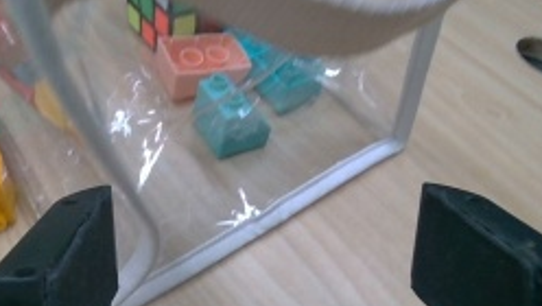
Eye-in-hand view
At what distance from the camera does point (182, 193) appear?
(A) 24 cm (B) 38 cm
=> A
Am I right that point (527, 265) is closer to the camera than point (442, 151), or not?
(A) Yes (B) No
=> A
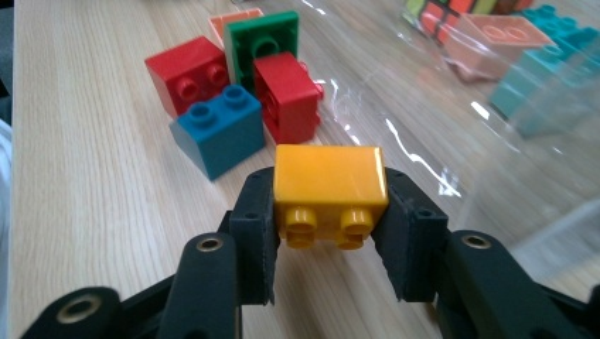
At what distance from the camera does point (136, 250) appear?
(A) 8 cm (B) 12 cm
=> B
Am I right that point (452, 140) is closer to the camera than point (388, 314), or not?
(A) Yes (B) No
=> B
